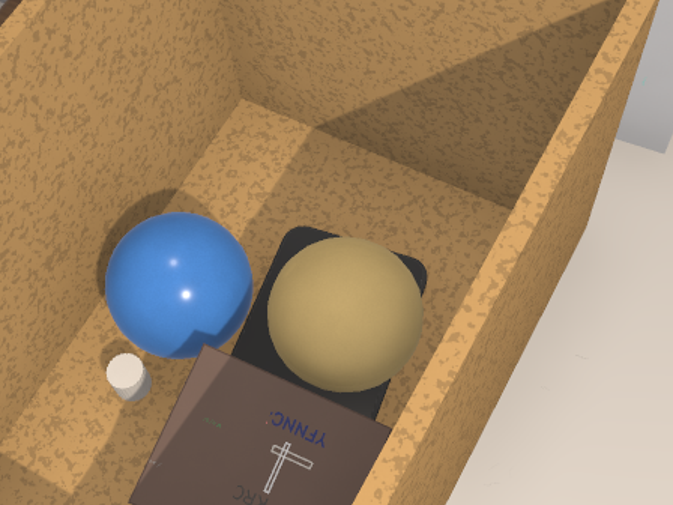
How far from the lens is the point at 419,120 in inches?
18.66

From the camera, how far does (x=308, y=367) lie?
16.15 inches

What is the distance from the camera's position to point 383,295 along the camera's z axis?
40.4 cm

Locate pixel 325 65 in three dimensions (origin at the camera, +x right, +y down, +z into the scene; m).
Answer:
(-0.005, -0.088, 0.475)

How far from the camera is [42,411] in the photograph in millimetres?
463

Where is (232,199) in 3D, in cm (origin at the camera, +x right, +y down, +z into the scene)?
(-5.3, -2.7, 51.2)

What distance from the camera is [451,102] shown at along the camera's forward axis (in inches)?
17.70

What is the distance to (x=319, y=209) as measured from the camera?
1.659 ft

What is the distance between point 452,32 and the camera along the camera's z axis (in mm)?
409

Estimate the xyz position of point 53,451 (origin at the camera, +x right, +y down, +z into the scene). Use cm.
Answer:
(-13.0, 9.1, 45.4)

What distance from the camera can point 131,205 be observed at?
478 mm

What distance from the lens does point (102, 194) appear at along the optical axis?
0.450 m
